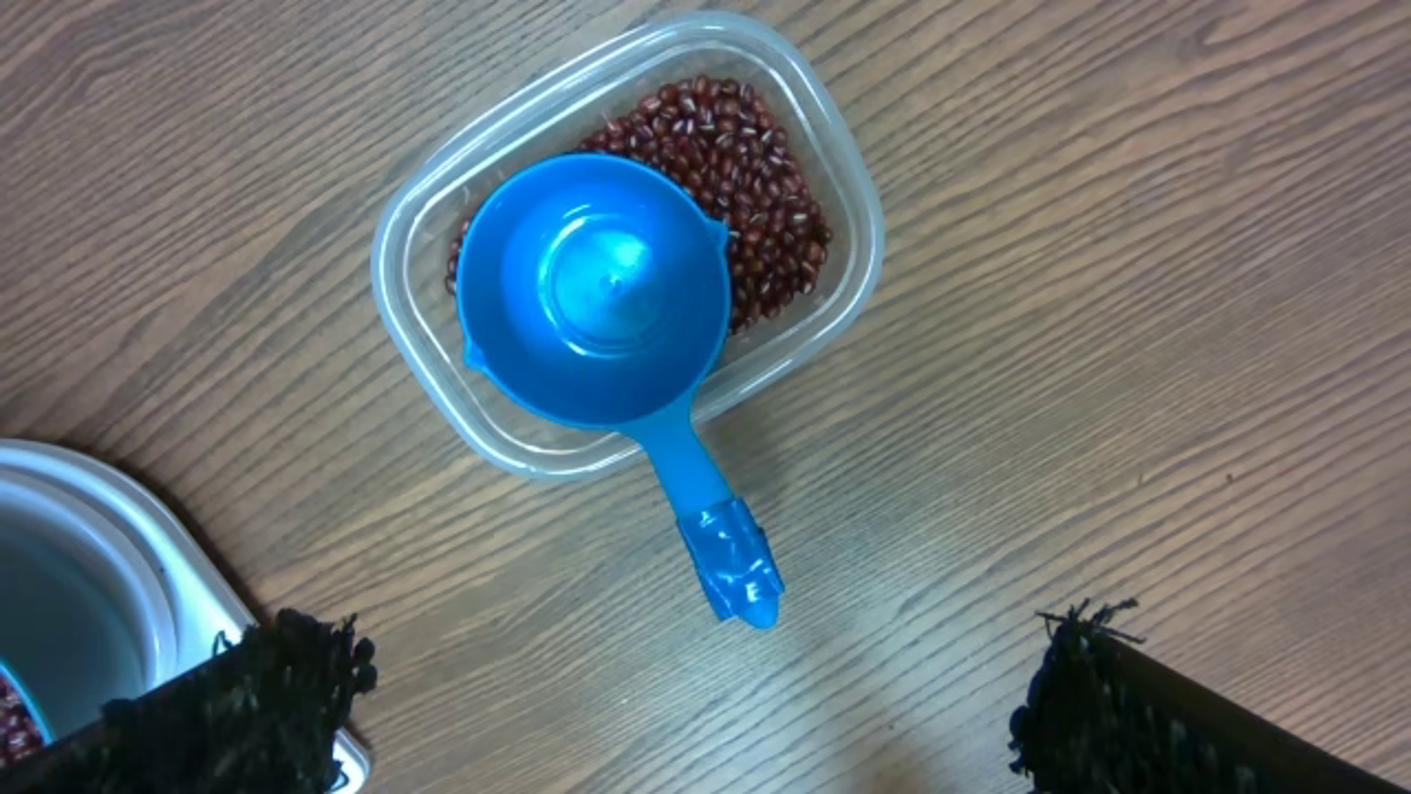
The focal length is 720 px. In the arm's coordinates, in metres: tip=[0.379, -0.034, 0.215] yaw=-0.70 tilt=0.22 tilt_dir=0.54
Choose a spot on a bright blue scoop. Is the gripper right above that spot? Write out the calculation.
Bright blue scoop: pixel (596, 274)
Where the gripper would land: (670, 404)
Gap right in the picture ≈ -0.026 m
Gap up in the picture ≈ 0.039 m
Picture right, in the arm's axes = (cos(yaw), sin(yaw)) = (cos(-0.70), sin(-0.70)) = (0.765, -0.644)
Picture up, in the arm's axes = (-sin(yaw), cos(yaw)) = (0.644, 0.765)
Move = gap right × picture right + gap up × picture up = -0.026 × (0.765, -0.644) + 0.039 × (0.644, 0.765) = (0.005, 0.047) m
Target = tip + move = (0.379, -0.034) + (0.005, 0.047) = (0.384, 0.013) m
Distance to move = √(0.005² + 0.047²) = 0.047 m
Lined up (within 0.02 m)? 0.047 ≥ 0.02, so no
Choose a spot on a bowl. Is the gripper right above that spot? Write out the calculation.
Bowl: pixel (722, 45)
Where the gripper would land: (670, 404)
Gap right in the picture ≈ 0.017 m
Gap up in the picture ≈ 0.111 m
Picture right, in the arm's axes = (cos(yaw), sin(yaw)) = (cos(-0.70), sin(-0.70)) = (0.765, -0.644)
Picture up, in the arm's axes = (-sin(yaw), cos(yaw)) = (0.644, 0.765)
Move = gap right × picture right + gap up × picture up = 0.017 × (0.765, -0.644) + 0.111 × (0.644, 0.765) = (0.084, 0.074) m
Target = tip + move = (0.379, -0.034) + (0.084, 0.074) = (0.463, 0.040) m
Distance to move = √(0.084² + 0.074²) = 0.112 m
Lined up (within 0.02 m)? 0.112 ≥ 0.02, so no
